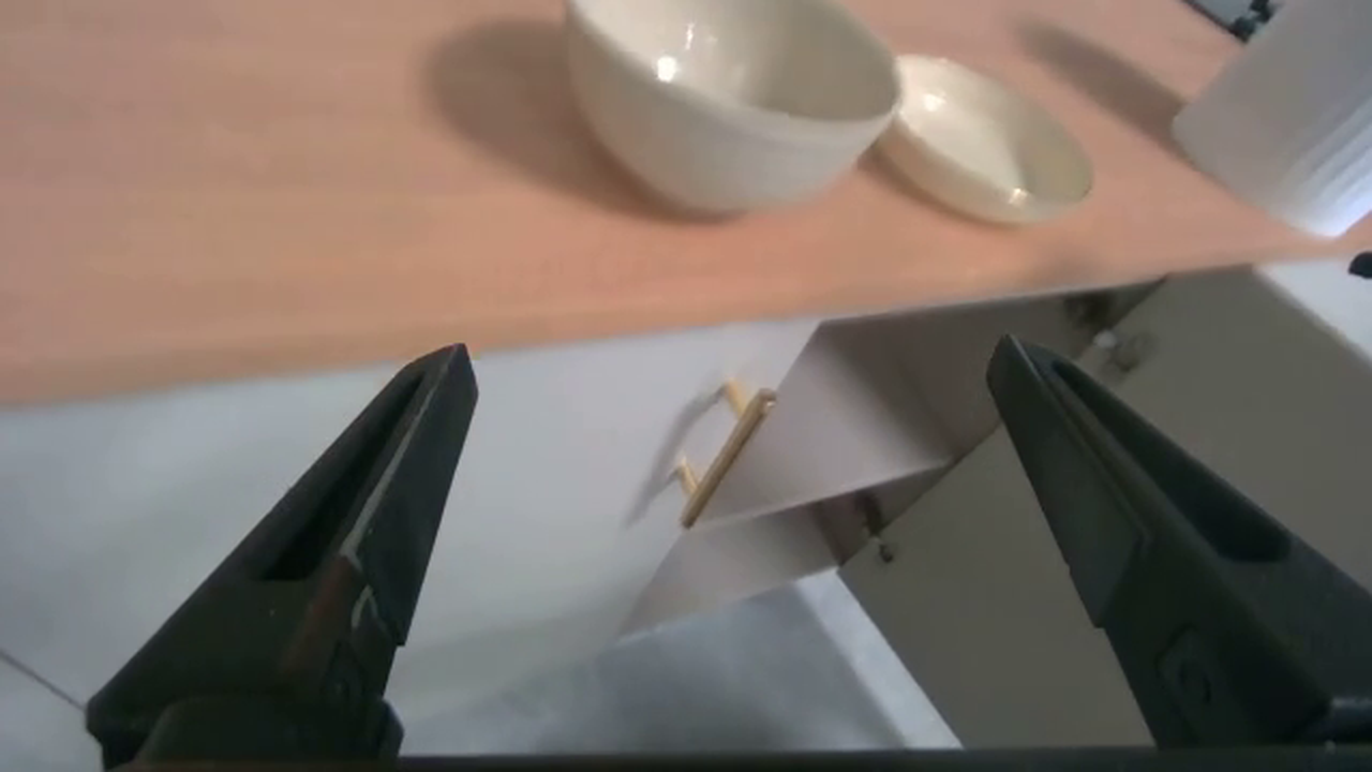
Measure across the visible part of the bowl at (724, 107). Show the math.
Real span ≈ 12.9 cm
Endpoints: (582, 107), (895, 107)
Apparent span = 895 − 582 = 313 px
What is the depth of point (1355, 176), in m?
0.469
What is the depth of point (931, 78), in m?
0.437
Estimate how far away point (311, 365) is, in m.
0.230
